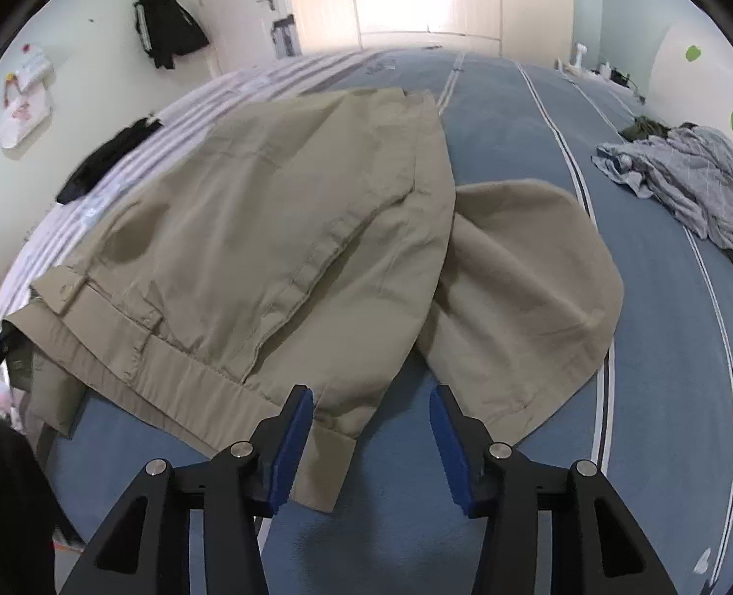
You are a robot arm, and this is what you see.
Relative to the camera, point (403, 308) sits at a depth of 17.4 cm.
Between point (492, 414) and point (479, 509), the more distant from the lens is point (492, 414).
The z-distance from the camera to point (128, 273) is 19.9 cm.
